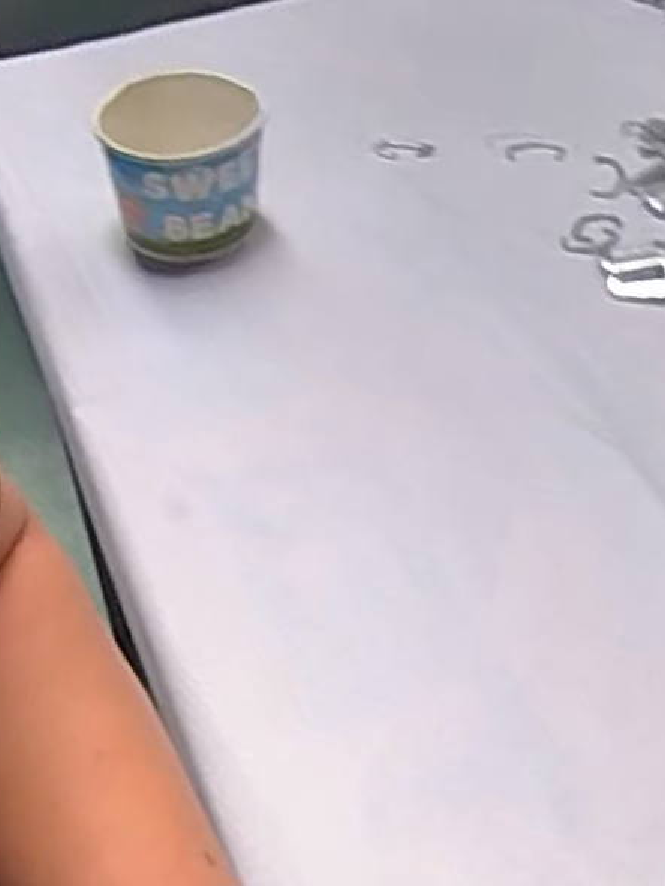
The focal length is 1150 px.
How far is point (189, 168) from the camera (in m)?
0.618
